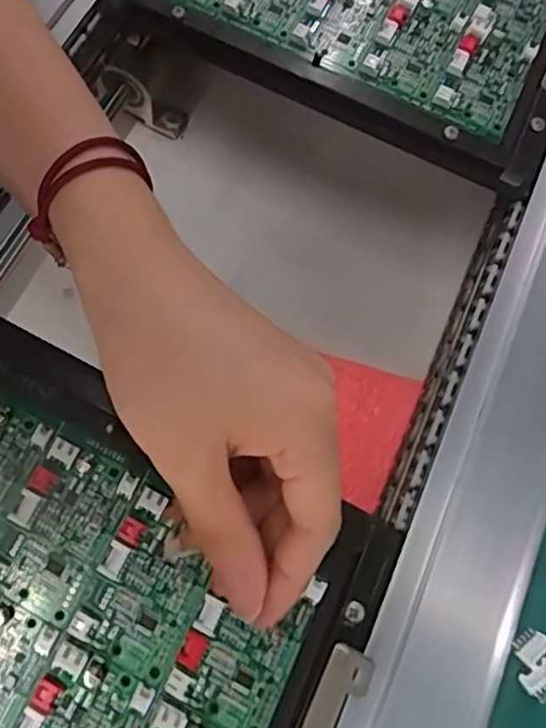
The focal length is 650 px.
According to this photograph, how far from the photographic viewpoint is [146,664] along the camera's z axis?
247mm

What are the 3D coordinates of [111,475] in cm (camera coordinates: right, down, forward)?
(-6.4, 4.2, 25.8)

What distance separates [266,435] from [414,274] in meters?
0.24

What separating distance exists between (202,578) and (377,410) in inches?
6.15

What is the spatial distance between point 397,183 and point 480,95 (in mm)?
89

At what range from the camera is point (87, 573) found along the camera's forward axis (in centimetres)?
25.1

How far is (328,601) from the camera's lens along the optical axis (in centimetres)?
25.5

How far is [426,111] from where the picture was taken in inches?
12.15

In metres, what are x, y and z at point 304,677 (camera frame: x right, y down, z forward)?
(0.009, 0.108, 0.249)

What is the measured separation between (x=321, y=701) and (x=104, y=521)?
0.10 meters

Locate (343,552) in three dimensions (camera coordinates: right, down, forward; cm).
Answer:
(2.5, 6.8, 25.9)

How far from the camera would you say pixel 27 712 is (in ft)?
0.77

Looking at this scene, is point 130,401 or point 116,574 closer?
point 130,401

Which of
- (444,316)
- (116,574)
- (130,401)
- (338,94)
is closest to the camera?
(130,401)

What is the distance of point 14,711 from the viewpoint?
0.785 feet

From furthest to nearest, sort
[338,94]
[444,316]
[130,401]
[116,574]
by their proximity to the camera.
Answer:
1. [444,316]
2. [338,94]
3. [116,574]
4. [130,401]

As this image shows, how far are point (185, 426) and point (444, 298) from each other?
0.805 ft

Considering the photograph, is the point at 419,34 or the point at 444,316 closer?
the point at 419,34

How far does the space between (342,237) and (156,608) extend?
241mm

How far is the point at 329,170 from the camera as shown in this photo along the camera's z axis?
1.327ft

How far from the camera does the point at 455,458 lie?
594 mm

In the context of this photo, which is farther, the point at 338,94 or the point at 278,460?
the point at 338,94

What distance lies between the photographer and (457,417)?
1.879 ft
